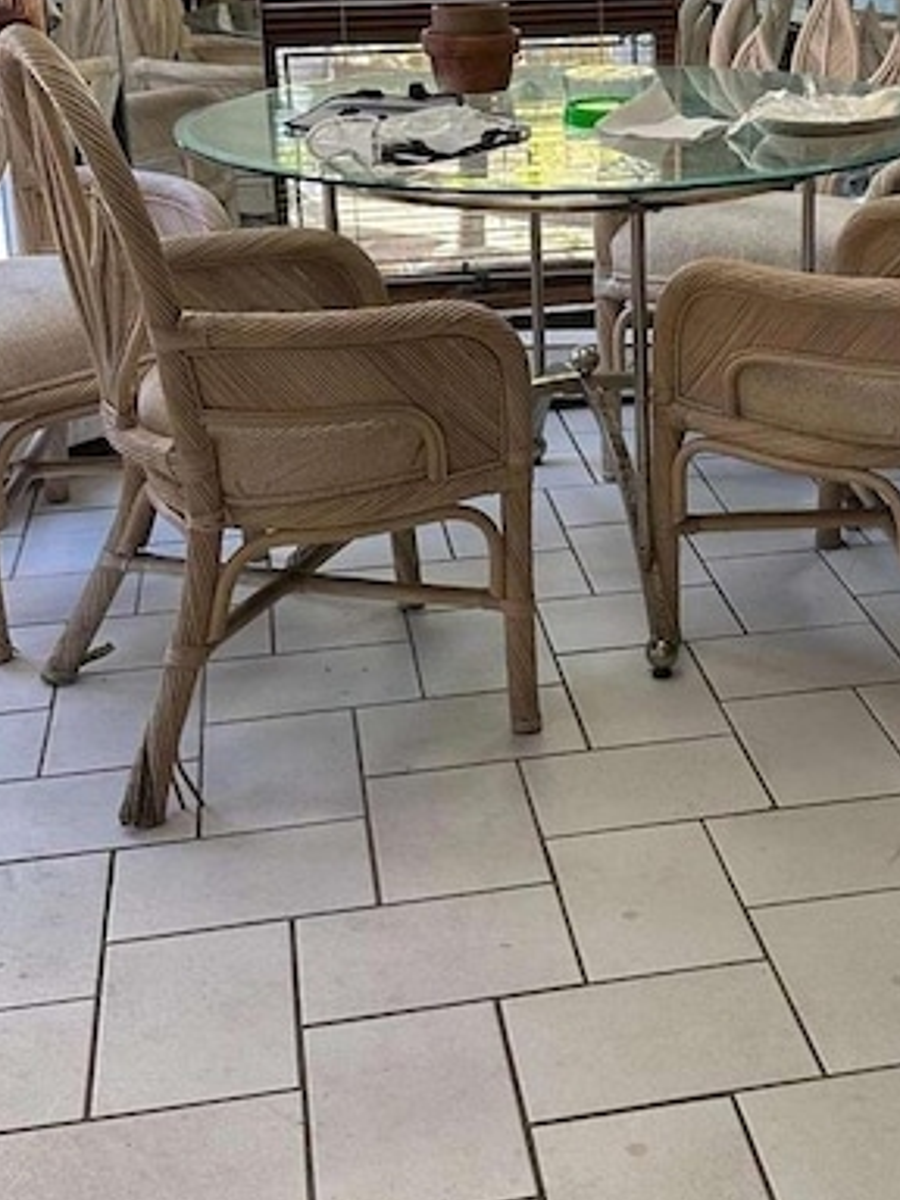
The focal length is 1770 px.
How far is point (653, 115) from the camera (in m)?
2.721
